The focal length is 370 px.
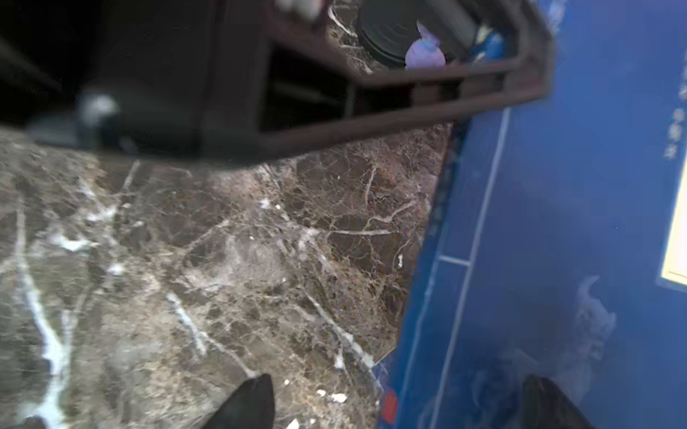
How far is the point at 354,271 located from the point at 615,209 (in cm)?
20.0

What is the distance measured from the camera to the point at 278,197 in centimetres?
30.5

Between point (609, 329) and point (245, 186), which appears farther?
point (245, 186)

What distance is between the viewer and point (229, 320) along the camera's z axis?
26.9 centimetres

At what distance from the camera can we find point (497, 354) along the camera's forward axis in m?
0.096

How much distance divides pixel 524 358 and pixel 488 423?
0.019 m

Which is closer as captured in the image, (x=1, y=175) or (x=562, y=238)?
(x=562, y=238)

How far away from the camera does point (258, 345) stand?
0.262 meters

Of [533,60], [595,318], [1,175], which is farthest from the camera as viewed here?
[1,175]

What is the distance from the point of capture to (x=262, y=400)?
91mm

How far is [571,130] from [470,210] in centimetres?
3.9

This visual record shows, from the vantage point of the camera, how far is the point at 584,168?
3.82 inches

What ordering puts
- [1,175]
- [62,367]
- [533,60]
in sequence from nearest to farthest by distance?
[533,60], [62,367], [1,175]

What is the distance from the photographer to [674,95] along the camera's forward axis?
10.1 centimetres

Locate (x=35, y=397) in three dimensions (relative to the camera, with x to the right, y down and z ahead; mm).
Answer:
(-180, 100, 254)

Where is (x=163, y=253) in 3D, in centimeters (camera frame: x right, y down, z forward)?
(-12.6, 2.5, 28.8)

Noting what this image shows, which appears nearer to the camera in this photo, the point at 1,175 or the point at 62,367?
the point at 62,367

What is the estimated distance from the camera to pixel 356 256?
0.286 m

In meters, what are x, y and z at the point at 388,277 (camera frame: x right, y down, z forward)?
(0.036, 0.044, 0.280)

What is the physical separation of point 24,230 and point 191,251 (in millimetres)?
115

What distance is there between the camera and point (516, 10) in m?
0.073

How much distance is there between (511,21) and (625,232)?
0.071 m

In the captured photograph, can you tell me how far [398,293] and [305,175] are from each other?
0.118 m
